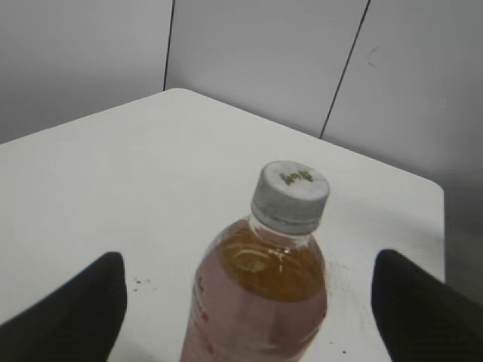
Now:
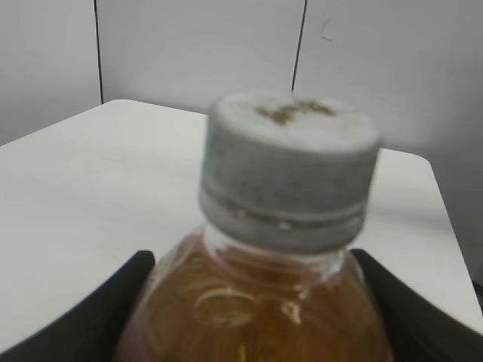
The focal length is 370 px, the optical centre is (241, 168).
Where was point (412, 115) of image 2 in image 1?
[438, 145]
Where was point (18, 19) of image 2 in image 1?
[112, 8]
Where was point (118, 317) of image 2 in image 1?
on the gripper
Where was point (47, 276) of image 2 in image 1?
[121, 223]
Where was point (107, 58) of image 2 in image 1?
[176, 48]
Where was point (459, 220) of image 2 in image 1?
[464, 247]
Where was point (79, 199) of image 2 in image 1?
[144, 170]
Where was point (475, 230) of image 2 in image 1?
[477, 258]
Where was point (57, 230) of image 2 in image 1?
[128, 191]
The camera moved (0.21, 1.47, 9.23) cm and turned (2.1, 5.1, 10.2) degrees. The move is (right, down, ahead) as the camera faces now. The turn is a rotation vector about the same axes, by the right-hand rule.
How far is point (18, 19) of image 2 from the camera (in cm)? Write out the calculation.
Same point in image 1: (112, 8)
Lens distortion: small
Corrected for the turn = (112, 8) rotated by (-2.1, -5.1, -10.2) degrees = (50, 47)
Parallax in x = 50 - 18 = 32 px
Pixels from centre = 50 - 241 = -191 px
Depth = (focal length * move right - pixels from centre * move ahead) / parallax = (370 * 0.21 - (-191) * 9.23) / 32 = (77.7 - (-1762.93)) / 32 = 1840.63 / 32 = 57.5 cm
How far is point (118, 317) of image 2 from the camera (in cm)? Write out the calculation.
Same point in image 1: it moves with the camera, so can't triangulate
Estimated depth: about 8.8 cm
